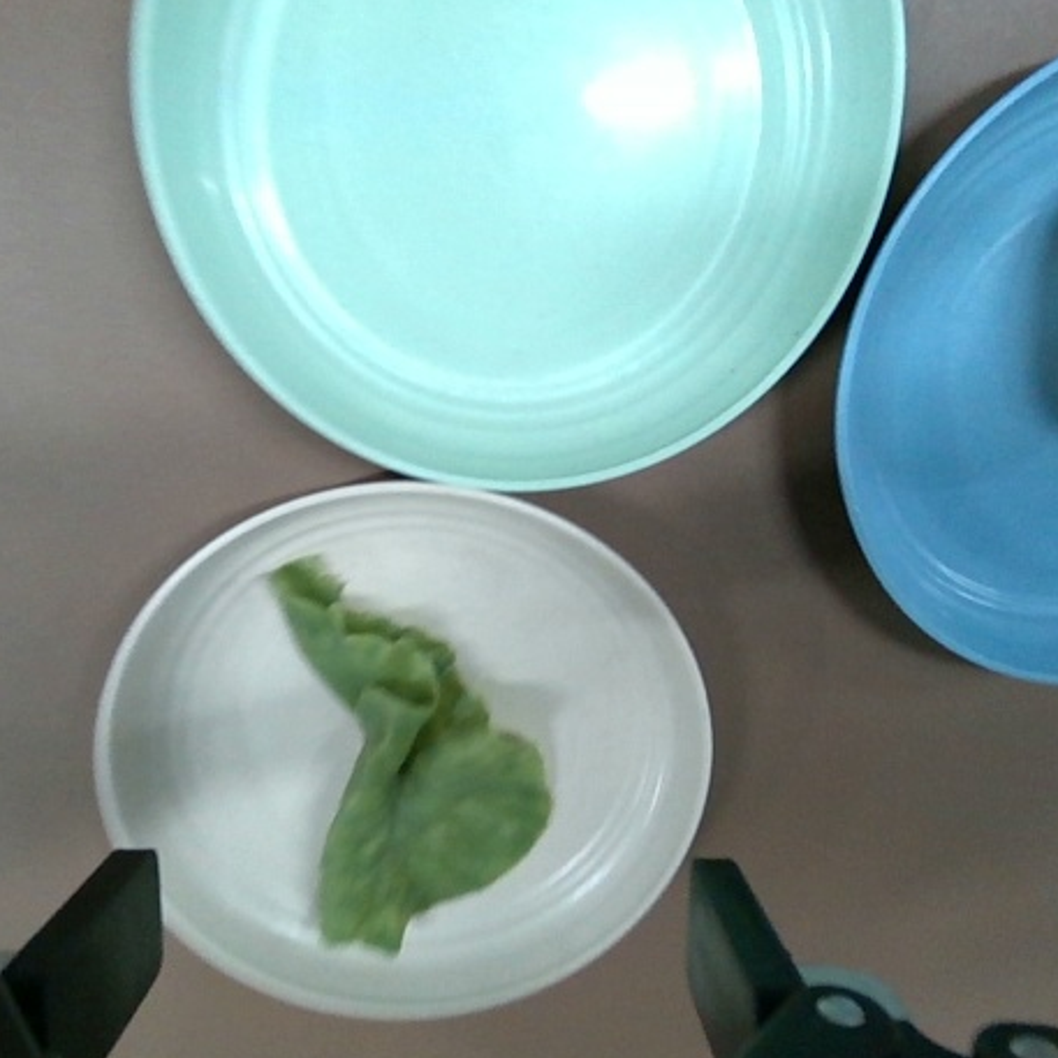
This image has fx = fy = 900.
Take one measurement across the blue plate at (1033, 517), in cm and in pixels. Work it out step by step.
True size ≈ 17.8 cm
Opposite edges: (1025, 82), (1025, 677)
Size in the image = 677 − 82 = 595 px
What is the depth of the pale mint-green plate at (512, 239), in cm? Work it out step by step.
True size ≈ 18.8 cm
Opposite edges: (165, 241), (867, 241)
Size in the image = 867 − 165 = 702 px
Distance = focal length × true size / size in the image = 900 × 18.8 / 702 = 24.1 cm
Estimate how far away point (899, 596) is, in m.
0.277
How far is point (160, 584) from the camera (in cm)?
29.3
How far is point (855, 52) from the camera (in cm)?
23.7
